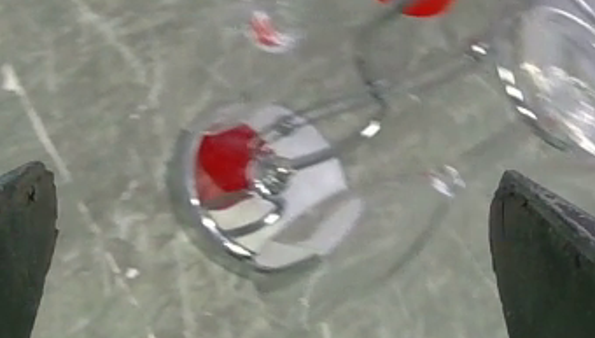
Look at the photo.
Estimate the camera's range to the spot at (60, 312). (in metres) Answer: around 0.496 m
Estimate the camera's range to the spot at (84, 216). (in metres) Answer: around 0.528 m
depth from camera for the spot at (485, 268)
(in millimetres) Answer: around 679 mm
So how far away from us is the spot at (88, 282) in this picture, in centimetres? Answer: around 51.2 cm
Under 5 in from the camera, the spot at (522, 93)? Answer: no
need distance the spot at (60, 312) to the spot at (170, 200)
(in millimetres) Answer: around 112 mm
